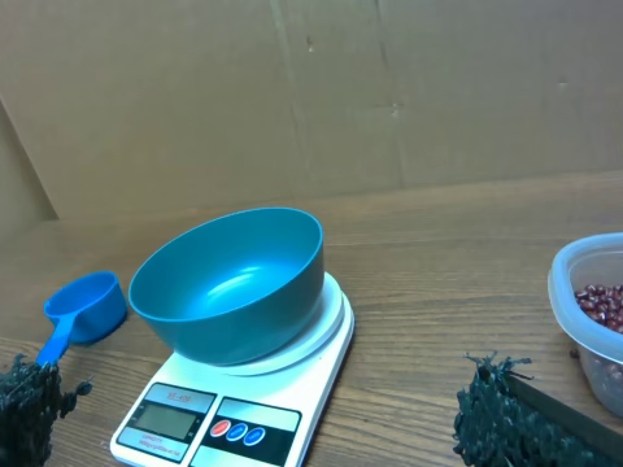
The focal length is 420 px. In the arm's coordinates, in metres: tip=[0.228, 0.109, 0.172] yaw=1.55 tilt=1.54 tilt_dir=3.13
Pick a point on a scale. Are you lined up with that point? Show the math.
Scale: at (216, 415)
Where the gripper would land if lowered vertically: below the image
Gap right in the image: about -0.088 m
Gap up in the image: about 0.148 m
Image right, in the arm's axes = (cos(yaw), sin(yaw)) = (cos(1.55), sin(1.55)) = (0.021, 1.000)
Image up, in the arm's axes = (-sin(yaw), cos(yaw)) = (-1.000, 0.021)
Move = gap right * image right + gap up * image up = -0.088 * (0.021, 1.000) + 0.148 * (-1.000, 0.021) = (-0.150, -0.085) m
Target = tip + move = (0.228, 0.109) + (-0.150, -0.085) = (0.078, 0.024) m
Length of the move = sqrt((-0.150)^2 + (-0.085)^2) = 0.172 m
Lined up (within 0.02 m)? 0.172 >= 0.02, so no
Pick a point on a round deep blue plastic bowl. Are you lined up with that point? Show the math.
Round deep blue plastic bowl: at (225, 287)
Where the gripper would land if lowered vertically: below the image
Gap right in the image: about -0.087 m
Gap up in the image: about 0.282 m
Image right, in the arm's axes = (cos(yaw), sin(yaw)) = (cos(1.55), sin(1.55)) = (0.021, 1.000)
Image up, in the arm's axes = (-sin(yaw), cos(yaw)) = (-1.000, 0.021)
Move = gap right * image right + gap up * image up = -0.087 * (0.021, 1.000) + 0.282 * (-1.000, 0.021) = (-0.284, -0.081) m
Target = tip + move = (0.228, 0.109) + (-0.284, -0.081) = (-0.056, 0.028) m
Length of the move = sqrt((-0.284)^2 + (-0.081)^2) = 0.295 m
Lined up (within 0.02 m)? 0.295 >= 0.02, so no
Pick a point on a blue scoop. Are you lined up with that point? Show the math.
Blue scoop: at (86, 309)
Where the gripper would land if lowered vertically: below the image
Gap right in the image: about -0.249 m
Gap up in the image: about 0.303 m
Image right, in the arm's axes = (cos(yaw), sin(yaw)) = (cos(1.55), sin(1.55)) = (0.021, 1.000)
Image up, in the arm's axes = (-sin(yaw), cos(yaw)) = (-1.000, 0.021)
Move = gap right * image right + gap up * image up = -0.249 * (0.021, 1.000) + 0.303 * (-1.000, 0.021) = (-0.308, -0.243) m
Target = tip + move = (0.228, 0.109) + (-0.308, -0.243) = (-0.080, -0.134) m
Length of the move = sqrt((-0.308)^2 + (-0.243)^2) = 0.392 m
Lined up (within 0.02 m)? 0.392 >= 0.02, so no
